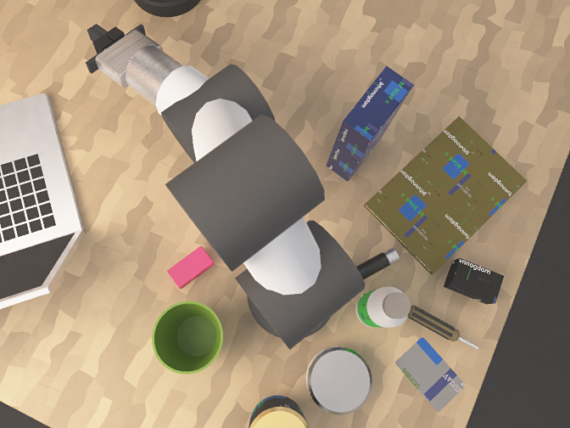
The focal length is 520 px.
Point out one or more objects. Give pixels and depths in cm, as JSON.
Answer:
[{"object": "box", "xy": [473, 281], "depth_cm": 71.2}, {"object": "screwdriver", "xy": [437, 325], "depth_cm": 71.0}, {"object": "book", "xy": [444, 194], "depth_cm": 75.7}]

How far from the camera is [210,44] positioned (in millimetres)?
807

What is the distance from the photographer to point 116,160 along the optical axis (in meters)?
0.76

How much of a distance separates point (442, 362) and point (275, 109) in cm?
43.6

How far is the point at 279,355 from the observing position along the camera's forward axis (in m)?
0.71

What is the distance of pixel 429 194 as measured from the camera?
756 millimetres

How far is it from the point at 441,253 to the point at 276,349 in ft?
0.88

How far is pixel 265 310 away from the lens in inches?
19.39

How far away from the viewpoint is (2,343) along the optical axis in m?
0.70

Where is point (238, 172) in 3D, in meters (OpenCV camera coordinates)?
(-0.036, -0.032, 0.400)

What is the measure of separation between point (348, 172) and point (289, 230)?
30.8 centimetres

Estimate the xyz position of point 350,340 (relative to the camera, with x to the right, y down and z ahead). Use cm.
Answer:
(9.1, 17.6, 72.0)

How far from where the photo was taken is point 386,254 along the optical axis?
0.73 metres

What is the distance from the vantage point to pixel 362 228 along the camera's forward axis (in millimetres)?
754

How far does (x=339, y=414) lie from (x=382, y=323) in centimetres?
14.1
